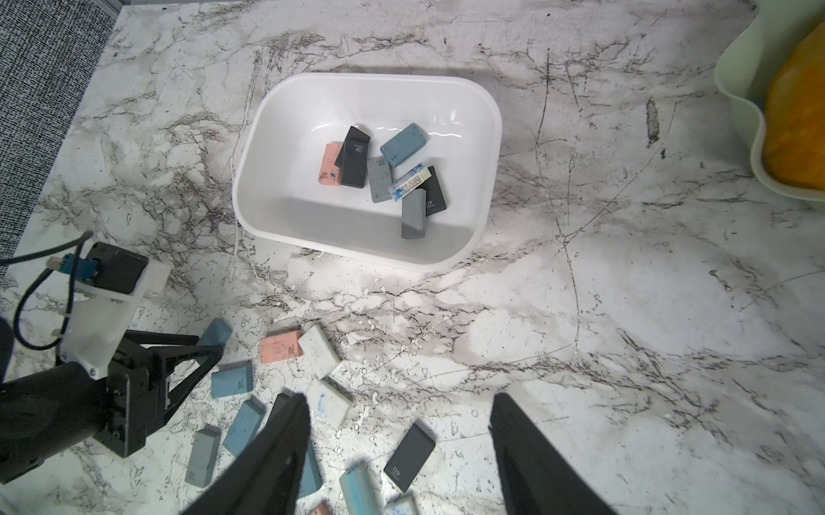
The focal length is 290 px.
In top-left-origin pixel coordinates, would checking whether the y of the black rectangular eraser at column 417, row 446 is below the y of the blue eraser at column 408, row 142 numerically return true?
no
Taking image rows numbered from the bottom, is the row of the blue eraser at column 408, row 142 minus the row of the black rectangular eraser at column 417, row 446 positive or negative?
positive
